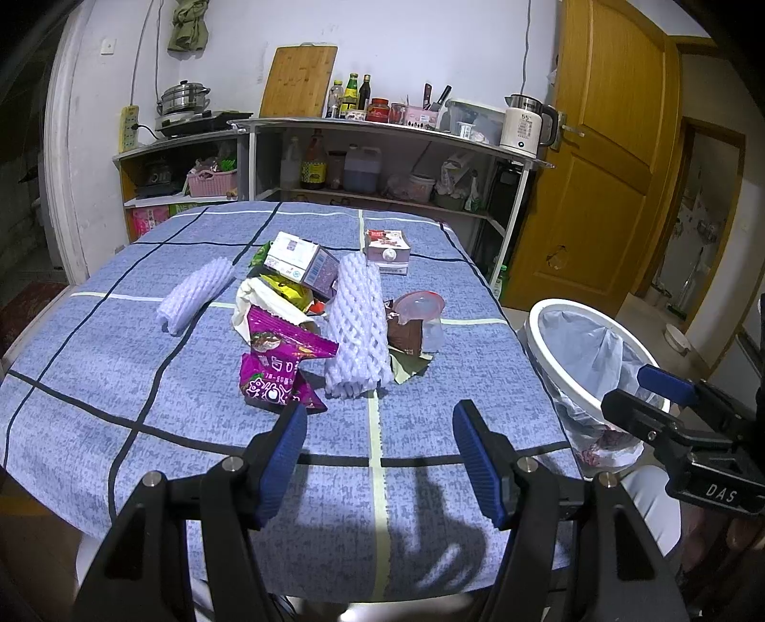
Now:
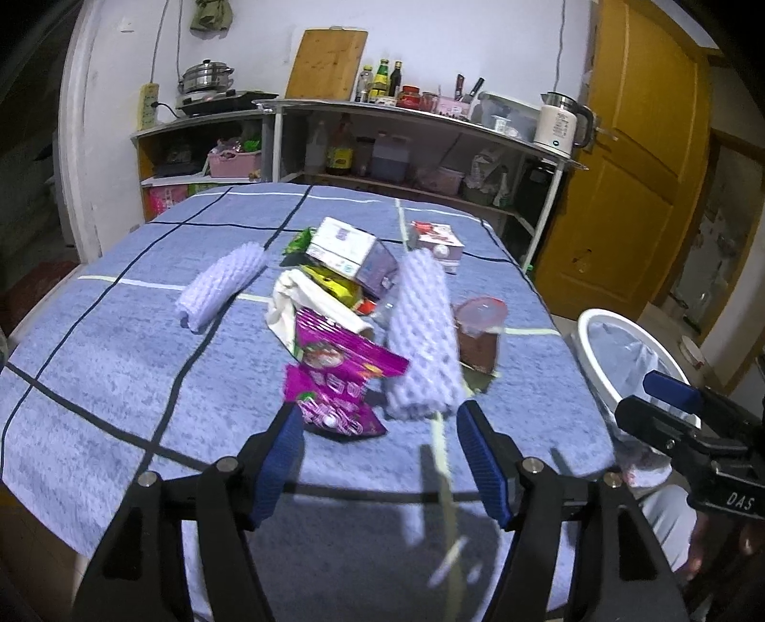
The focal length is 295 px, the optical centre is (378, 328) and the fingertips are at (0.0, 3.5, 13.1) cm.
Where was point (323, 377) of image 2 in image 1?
[268, 359]
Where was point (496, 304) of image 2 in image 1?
[432, 297]
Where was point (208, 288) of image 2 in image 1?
[183, 297]
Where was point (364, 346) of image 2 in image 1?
[301, 334]
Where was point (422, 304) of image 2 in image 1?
[353, 298]
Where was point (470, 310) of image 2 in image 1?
[408, 303]
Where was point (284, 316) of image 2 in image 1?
[246, 318]
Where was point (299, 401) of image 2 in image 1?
[251, 381]
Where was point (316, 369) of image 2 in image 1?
[261, 353]
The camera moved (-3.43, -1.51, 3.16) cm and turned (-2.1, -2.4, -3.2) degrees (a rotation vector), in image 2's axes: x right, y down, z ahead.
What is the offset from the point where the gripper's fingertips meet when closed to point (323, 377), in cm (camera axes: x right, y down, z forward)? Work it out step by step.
Match in image 1: (268, 359)
Lens distortion: too large to triangulate
Estimated depth ≈ 14.3 cm
Right of the camera = (x - centre x) · depth / focal length = (323 - 378) · 14.3 / 295 = -2.7 cm
Down from the camera = (y - centre y) · depth / focal length = (377 - 328) · 14.3 / 295 = 2.4 cm
Offset = (right, down, depth) - fingertips = (-2.7, 2.4, 14.3) - (0.0, 3.5, 13.1) = (-2.7, -1.1, 1.2) cm
Would the fingertips close on that exact spot? no
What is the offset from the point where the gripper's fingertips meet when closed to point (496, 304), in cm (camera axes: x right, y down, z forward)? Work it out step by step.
Match in image 1: (432, 297)
Lens distortion: too large to triangulate
Estimated depth ≈ 21.7 cm
Right of the camera ≈ 9.2 cm
Down from the camera ≈ -1.9 cm
Offset = (right, down, depth) - fingertips = (9.2, -1.9, 21.7) - (0.0, 3.5, 13.1) = (9.2, -5.4, 8.6) cm
Would the fingertips close on that exact spot? no
